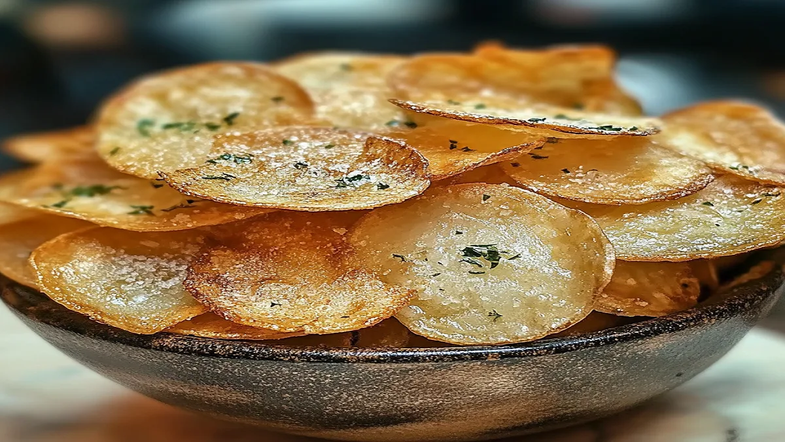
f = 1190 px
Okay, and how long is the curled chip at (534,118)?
5.5 cm
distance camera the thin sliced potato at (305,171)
24.1 cm
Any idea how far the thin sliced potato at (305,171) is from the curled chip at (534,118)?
4.8 cm
